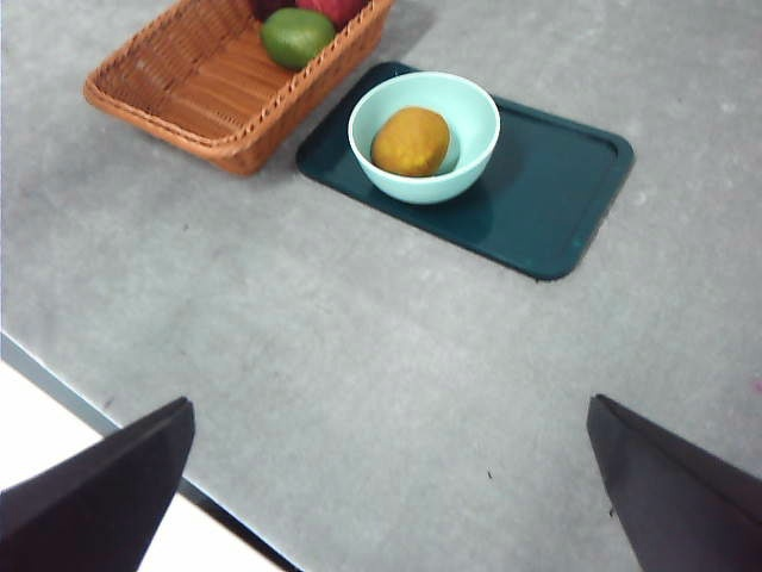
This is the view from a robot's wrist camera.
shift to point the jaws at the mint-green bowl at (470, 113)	67 millimetres to the right / 42 millimetres up
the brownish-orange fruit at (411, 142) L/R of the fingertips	right
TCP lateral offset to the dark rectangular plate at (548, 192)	132 millimetres to the right
